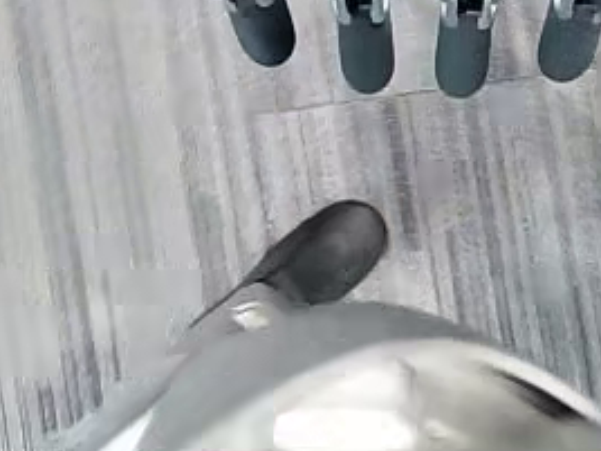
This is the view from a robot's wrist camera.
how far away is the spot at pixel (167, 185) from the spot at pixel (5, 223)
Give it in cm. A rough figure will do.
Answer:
approx 12 centimeters
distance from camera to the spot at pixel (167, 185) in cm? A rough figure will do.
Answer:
58 centimeters, roughly.
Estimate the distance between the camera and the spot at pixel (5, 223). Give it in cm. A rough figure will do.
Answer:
Roughly 60 centimeters from the viewpoint.
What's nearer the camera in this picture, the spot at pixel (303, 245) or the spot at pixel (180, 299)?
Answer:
The spot at pixel (303, 245) is closest.
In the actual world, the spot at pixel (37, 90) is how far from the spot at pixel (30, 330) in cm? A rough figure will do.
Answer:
Roughly 18 centimeters in a straight line.
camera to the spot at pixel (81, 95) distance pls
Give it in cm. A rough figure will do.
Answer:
Its depth is about 57 centimeters.
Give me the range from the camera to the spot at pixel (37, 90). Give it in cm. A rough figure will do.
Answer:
It's 58 centimeters away.
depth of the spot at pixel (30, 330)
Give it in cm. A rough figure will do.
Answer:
About 60 centimeters from the camera.
